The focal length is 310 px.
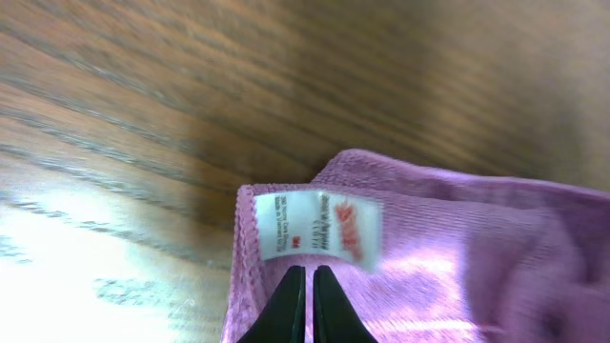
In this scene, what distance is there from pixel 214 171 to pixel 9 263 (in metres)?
0.07

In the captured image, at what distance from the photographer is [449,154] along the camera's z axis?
14.1 cm

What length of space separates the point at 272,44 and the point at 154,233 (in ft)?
0.26

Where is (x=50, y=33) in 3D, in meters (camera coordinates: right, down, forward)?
(-0.075, -0.040, 0.089)

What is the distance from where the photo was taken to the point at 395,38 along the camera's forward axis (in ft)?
0.41

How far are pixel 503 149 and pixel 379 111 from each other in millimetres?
72

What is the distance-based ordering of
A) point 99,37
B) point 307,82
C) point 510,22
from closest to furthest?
1. point 99,37
2. point 307,82
3. point 510,22

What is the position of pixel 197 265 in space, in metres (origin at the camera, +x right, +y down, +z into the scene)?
(-0.040, 0.034, 0.113)

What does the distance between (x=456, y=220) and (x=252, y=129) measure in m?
0.10

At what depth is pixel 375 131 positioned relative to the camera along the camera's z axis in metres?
0.13

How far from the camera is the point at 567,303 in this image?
0.16 meters

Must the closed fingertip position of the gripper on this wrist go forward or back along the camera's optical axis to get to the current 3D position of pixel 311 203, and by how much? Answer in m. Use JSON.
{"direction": "forward", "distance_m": 0.019}

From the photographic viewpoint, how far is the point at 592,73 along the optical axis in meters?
0.16

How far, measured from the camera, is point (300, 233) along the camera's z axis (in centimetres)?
11.4

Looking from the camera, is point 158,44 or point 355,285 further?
point 355,285

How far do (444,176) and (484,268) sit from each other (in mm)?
50

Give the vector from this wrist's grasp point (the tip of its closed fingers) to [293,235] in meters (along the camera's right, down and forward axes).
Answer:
(-0.004, -0.011, 0.018)

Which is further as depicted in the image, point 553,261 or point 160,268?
point 553,261

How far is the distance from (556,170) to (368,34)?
13.0cm

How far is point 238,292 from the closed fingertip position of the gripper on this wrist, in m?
0.03

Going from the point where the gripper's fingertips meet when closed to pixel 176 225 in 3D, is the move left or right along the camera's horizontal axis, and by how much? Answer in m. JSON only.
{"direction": "left", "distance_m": 0.045}

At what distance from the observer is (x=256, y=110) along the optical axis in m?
0.11

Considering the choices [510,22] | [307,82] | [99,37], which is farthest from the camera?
[510,22]

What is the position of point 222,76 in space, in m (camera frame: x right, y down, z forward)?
(-0.029, -0.033, 0.106)

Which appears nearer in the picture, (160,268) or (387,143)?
(160,268)

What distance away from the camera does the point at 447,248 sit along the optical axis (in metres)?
0.14

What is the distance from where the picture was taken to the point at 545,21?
148 mm
